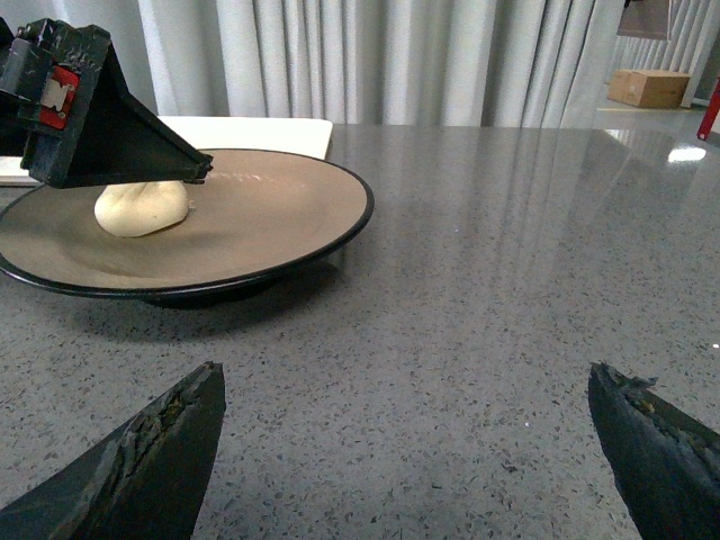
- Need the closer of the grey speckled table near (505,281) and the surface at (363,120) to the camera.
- the grey speckled table near (505,281)
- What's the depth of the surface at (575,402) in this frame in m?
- 0.206 meters
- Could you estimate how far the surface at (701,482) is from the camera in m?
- 0.070 meters
